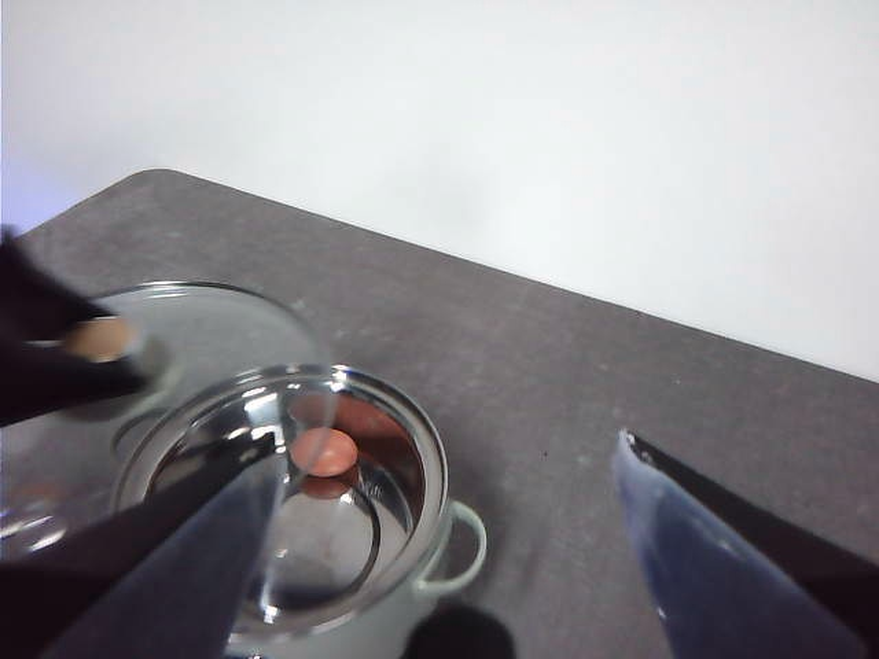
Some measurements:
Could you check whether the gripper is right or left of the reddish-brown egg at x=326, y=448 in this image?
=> right
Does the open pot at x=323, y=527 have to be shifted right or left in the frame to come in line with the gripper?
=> right
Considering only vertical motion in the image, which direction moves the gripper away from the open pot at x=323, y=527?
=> up
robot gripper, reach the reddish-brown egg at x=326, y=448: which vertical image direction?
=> down
